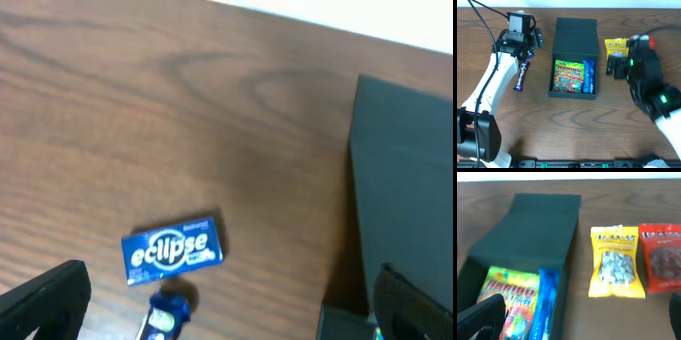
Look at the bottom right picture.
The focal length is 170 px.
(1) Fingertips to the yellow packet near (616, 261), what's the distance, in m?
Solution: 0.281 m
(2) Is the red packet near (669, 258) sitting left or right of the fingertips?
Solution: right
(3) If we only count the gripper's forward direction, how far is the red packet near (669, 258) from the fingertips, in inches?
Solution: 9.7 in
